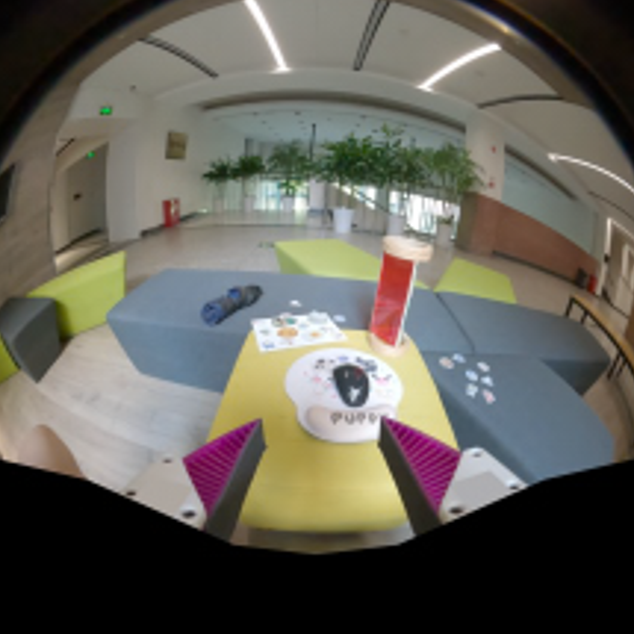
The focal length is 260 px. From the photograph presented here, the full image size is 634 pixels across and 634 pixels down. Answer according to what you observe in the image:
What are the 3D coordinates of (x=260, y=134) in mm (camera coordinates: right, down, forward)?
(-1576, -5184, 5810)

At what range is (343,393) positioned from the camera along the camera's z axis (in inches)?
17.27

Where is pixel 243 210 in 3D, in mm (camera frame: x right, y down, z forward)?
(-1853, -2683, 5942)

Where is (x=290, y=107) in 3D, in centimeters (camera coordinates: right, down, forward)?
(-64.3, -514.1, 470.3)

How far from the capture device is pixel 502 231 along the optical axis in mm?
4307

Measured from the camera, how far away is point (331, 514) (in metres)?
0.28

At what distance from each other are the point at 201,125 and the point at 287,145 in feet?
8.06

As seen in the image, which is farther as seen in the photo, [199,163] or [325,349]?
[199,163]

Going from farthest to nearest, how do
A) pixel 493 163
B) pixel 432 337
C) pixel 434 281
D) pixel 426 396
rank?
pixel 493 163, pixel 434 281, pixel 432 337, pixel 426 396

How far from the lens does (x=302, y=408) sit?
0.42m

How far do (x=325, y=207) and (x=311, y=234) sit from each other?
1657mm

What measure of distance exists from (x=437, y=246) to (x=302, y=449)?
468.8 centimetres

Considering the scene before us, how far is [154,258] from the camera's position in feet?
8.82

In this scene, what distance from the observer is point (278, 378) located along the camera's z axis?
48.8cm

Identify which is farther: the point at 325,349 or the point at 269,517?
the point at 325,349

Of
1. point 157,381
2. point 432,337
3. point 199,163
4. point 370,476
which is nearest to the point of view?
point 370,476

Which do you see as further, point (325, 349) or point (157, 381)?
point (157, 381)

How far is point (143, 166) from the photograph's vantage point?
3.32 m

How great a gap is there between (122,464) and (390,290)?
101.7cm

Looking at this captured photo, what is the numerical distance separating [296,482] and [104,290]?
5.430ft

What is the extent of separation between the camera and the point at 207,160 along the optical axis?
540.0 centimetres

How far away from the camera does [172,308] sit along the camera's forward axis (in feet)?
2.64

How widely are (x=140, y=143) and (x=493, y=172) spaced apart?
21.960ft
